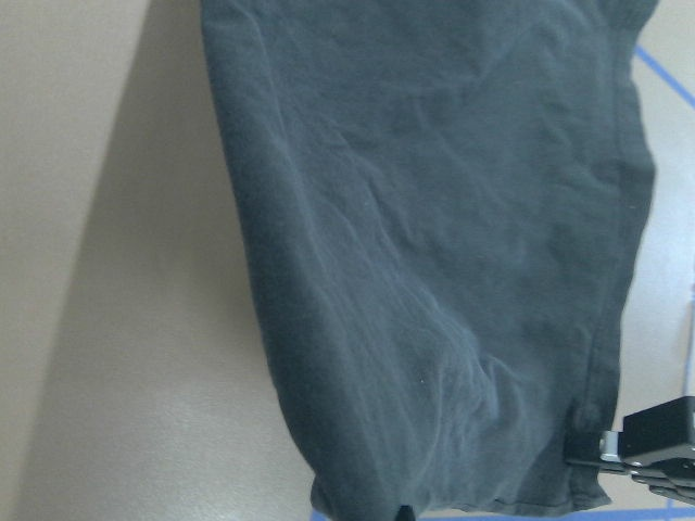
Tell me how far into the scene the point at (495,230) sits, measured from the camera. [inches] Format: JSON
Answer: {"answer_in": 12.8}
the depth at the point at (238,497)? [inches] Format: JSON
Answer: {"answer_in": 9.4}
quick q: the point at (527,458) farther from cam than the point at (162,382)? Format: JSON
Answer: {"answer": true}
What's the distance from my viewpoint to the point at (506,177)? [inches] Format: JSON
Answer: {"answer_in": 13.2}
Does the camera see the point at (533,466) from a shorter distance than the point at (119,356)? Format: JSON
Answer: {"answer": false}
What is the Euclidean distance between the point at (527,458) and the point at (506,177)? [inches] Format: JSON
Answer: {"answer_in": 7.3}
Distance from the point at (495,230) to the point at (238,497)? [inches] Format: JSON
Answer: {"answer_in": 8.5}
